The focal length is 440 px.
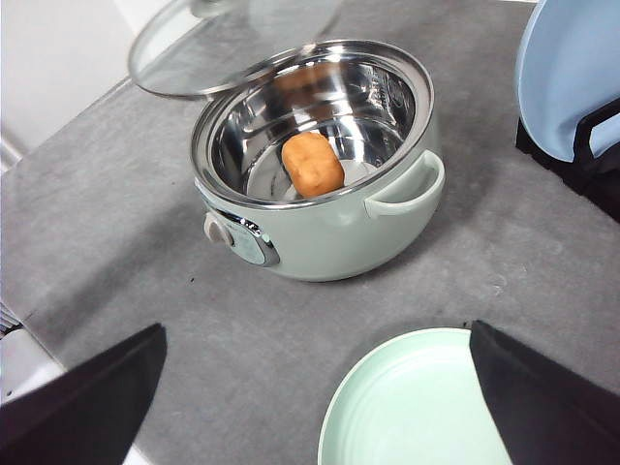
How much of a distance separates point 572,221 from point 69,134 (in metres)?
0.782

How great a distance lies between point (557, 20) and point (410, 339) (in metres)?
0.312

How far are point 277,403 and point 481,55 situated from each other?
535 mm

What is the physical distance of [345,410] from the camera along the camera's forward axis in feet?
1.179

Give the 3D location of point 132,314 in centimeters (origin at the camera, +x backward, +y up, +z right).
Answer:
(-49.7, -9.4, -21.0)

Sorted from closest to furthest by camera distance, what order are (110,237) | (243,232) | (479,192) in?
(243,232) < (479,192) < (110,237)

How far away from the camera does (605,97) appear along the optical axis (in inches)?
17.41

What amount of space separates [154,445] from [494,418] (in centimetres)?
38.5

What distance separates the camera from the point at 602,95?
1.448 ft

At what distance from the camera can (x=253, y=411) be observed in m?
0.396

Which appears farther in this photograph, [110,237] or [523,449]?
[110,237]

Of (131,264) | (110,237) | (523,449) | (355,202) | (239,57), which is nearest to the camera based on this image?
(523,449)

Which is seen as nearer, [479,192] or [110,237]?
[479,192]

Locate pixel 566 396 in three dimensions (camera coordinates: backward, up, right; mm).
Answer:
(-76, -29, 43)

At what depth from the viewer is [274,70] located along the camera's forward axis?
472 millimetres

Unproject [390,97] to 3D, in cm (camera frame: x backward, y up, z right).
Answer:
(-45.3, 13.8, 7.5)

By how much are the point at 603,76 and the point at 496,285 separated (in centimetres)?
23.7

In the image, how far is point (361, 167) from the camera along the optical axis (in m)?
0.520

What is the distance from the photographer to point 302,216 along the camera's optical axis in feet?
1.181

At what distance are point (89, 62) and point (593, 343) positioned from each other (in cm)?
152.6

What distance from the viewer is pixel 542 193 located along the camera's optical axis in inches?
18.13

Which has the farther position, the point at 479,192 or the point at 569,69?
the point at 479,192

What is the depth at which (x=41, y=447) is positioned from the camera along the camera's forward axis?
6.9 cm
